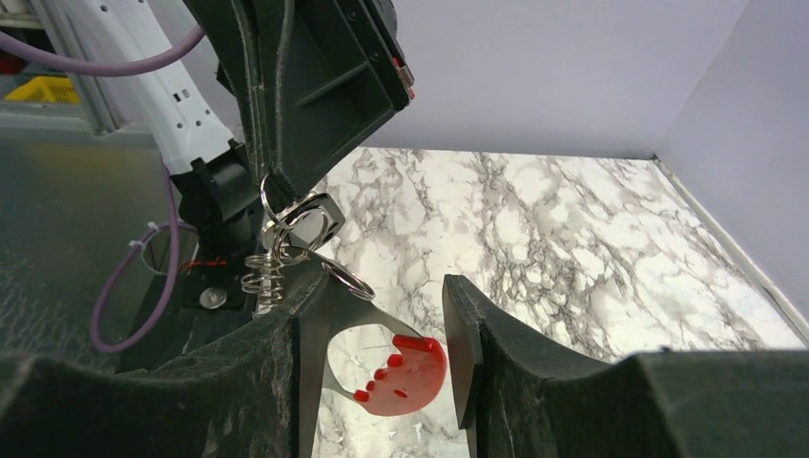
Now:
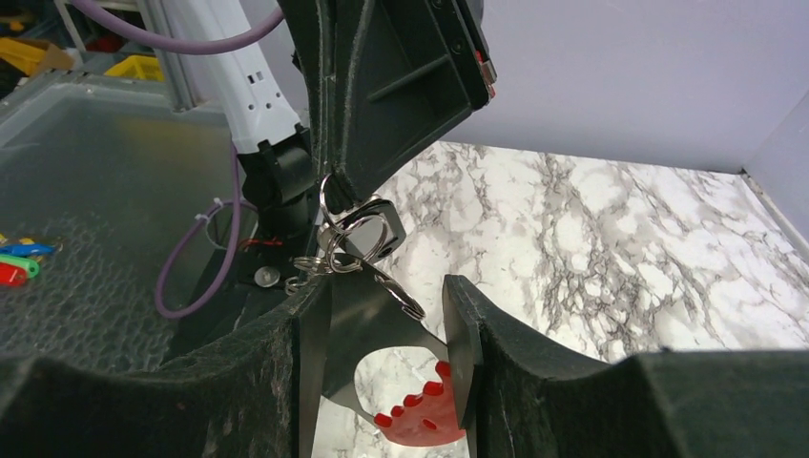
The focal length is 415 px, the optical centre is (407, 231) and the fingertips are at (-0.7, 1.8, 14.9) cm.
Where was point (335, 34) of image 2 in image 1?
[259, 47]
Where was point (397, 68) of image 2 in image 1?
[321, 75]
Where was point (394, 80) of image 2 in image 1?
[320, 86]
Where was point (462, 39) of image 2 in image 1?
[379, 47]
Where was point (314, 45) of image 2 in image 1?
[239, 58]
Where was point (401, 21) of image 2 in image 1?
[320, 37]
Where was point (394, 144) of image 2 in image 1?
[326, 145]
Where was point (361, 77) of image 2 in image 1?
[288, 85]
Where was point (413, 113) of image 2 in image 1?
[340, 115]
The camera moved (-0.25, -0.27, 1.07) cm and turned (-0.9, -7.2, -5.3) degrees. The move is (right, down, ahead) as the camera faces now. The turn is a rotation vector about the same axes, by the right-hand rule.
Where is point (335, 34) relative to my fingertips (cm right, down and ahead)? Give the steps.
Match in image 1: (259, 47)
Lens distortion: small
Without the rotation = (259, 47) rotated by (0.9, 7.2, 5.3) degrees = (332, 35)
Disparity in x = 332 - 335 = -3 px, too small to triangulate
Depth ≈ 13.5 cm
Right of the camera = (x - centre x) · depth / focal length = (335 - 407) · 13.5 / 415 = -2.3 cm
Down from the camera = (y - centre y) · depth / focal length = (34 - 231) · 13.5 / 415 = -6.4 cm
Offset = (right, down, depth) - fingertips = (-2.3, -6.4, 13.5) - (-0.7, 1.8, 14.9) = (-1.6, -8.2, -1.4) cm
Between the fingers? no
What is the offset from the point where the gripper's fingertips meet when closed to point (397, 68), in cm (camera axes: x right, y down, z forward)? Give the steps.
Match in image 1: (321, 75)
Lens distortion: small
Without the rotation = (321, 75) rotated by (0.9, 7.2, 5.3) degrees = (389, 65)
Disparity in x = 389 - 397 = -8 px, too small to triangulate
Depth ≈ 15.4 cm
Right of the camera = (x - centre x) · depth / focal length = (397 - 407) · 15.4 / 415 = -0.4 cm
Down from the camera = (y - centre y) · depth / focal length = (68 - 231) · 15.4 / 415 = -6.0 cm
Offset = (right, down, depth) - fingertips = (-0.4, -6.0, 15.4) - (-0.7, 1.8, 14.9) = (0.3, -7.8, 0.5) cm
Between the fingers? no
